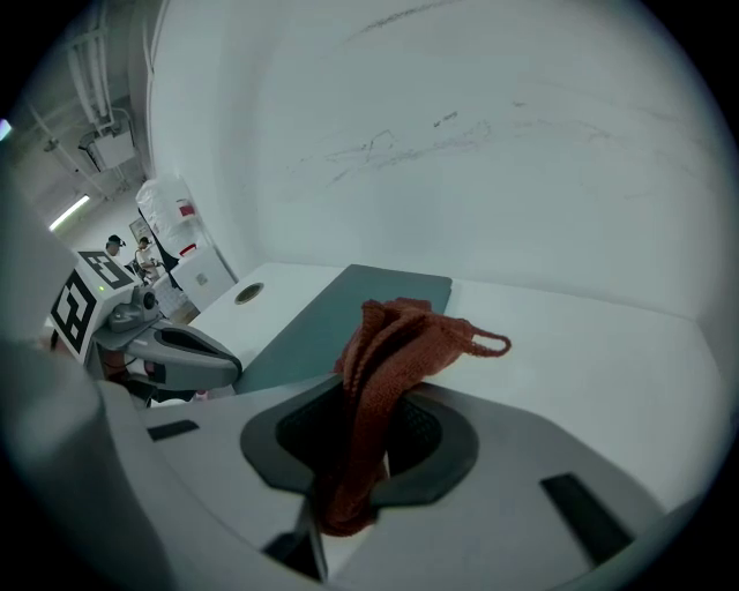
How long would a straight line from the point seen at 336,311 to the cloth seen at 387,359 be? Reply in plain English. Estimated: 4.7 in.
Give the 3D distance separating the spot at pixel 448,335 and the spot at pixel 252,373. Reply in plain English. They're about 7.0 in apart.
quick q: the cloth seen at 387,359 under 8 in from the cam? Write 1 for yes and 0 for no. 1
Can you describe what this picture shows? A gripper holds a reddish-brown cloth with a loop over a white table with a flat grey-green item on it, while another device with black-and-white square markers and a room with people are visible at the left.
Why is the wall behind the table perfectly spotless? It isn't spotless; the white wall has dark scuff marks on it.
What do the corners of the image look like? The corners are dark, with the rounded vignette of a wide-angle lens.
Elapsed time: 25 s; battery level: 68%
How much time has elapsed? 25 s
